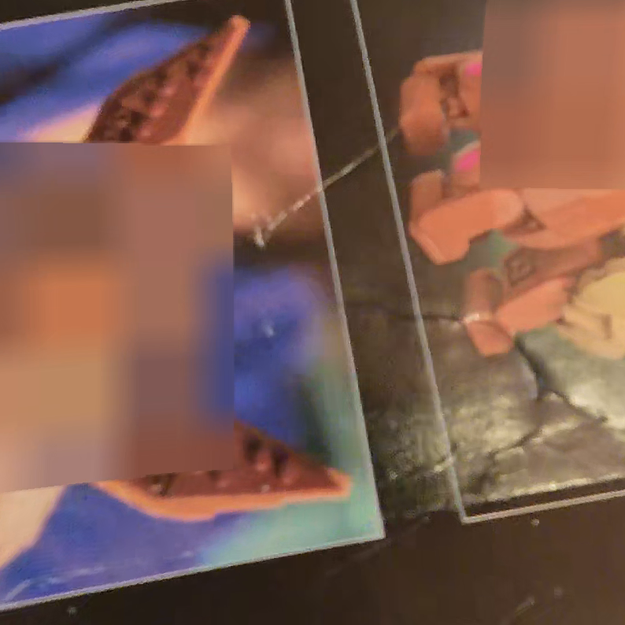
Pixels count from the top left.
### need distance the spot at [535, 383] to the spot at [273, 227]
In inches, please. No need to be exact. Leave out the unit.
1

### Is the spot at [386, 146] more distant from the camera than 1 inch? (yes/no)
Yes

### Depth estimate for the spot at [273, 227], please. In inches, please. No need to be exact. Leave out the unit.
2

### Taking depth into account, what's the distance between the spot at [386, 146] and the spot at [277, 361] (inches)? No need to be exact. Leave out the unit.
1

